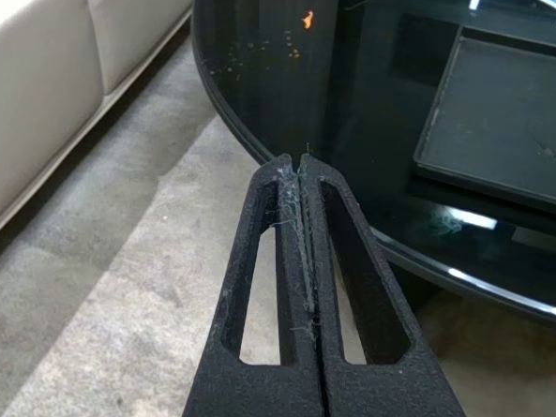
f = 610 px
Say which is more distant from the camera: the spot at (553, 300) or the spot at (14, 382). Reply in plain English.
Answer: The spot at (14, 382) is more distant.
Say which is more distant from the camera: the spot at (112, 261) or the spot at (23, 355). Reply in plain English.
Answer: The spot at (112, 261) is more distant.
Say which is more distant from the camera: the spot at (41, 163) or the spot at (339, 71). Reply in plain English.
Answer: The spot at (41, 163) is more distant.
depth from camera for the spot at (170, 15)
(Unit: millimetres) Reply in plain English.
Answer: Somewhere near 1304 millimeters.
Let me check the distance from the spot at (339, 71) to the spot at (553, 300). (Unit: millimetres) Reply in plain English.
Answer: It comes to 328 millimeters.
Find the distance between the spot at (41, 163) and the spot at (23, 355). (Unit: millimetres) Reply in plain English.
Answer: Just about 312 millimeters.
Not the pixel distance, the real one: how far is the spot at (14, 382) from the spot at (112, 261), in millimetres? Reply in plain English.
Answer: Looks like 259 millimeters.
